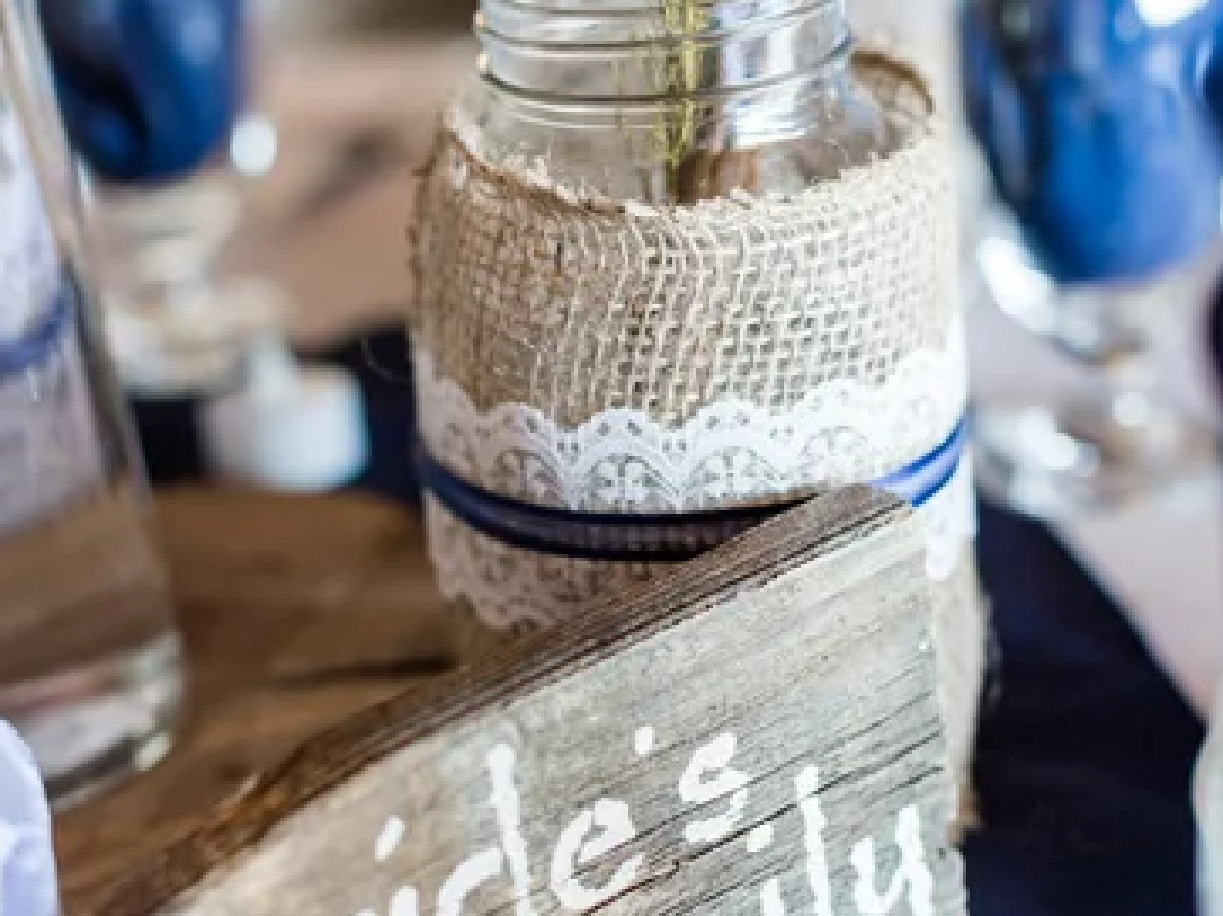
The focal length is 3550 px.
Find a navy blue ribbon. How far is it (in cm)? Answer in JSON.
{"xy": [650, 525], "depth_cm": 64.5}
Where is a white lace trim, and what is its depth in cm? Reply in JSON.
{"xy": [677, 471], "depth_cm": 64.0}
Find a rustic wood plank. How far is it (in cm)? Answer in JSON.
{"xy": [525, 910], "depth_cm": 59.5}
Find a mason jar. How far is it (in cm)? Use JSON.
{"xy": [684, 292], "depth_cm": 62.9}
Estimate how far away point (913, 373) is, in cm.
65.1
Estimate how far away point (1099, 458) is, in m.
0.871
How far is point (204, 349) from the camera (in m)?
0.973
